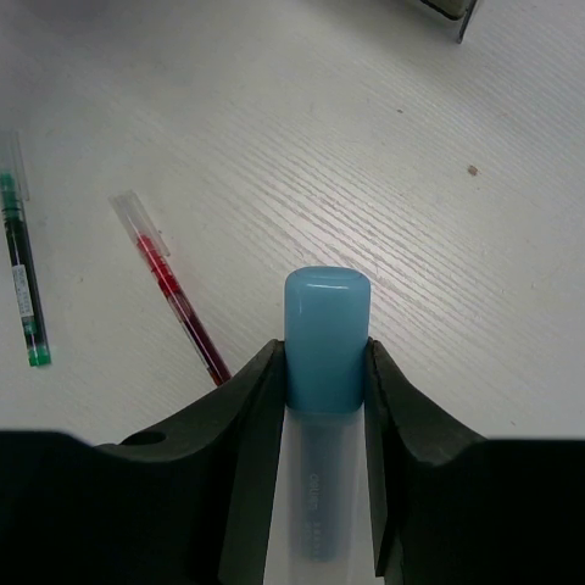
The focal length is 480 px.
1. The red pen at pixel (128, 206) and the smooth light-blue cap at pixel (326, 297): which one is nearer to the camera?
the smooth light-blue cap
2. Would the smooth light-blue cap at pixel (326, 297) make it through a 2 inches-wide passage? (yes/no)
yes
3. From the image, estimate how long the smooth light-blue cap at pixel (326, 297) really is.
4.2 centimeters
